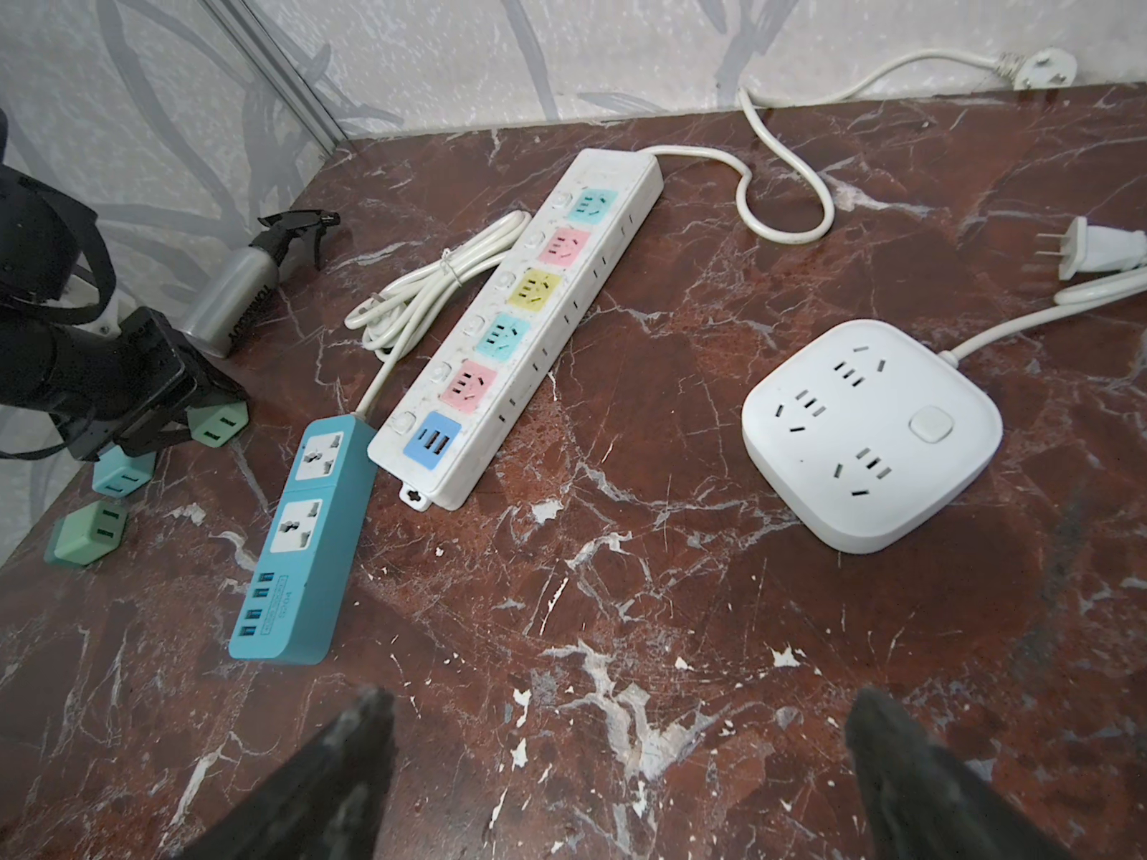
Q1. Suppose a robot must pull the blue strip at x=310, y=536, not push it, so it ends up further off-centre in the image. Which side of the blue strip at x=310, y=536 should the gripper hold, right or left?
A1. Left

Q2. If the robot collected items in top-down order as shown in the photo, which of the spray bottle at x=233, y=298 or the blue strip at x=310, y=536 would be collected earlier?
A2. The spray bottle

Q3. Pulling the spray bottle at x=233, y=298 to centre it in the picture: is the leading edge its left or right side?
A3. Right

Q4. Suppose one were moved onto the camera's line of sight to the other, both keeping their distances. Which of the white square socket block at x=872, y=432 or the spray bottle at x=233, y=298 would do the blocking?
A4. The white square socket block

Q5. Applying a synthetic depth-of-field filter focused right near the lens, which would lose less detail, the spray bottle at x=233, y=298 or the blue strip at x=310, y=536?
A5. The blue strip

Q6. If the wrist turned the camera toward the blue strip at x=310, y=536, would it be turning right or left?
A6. Left

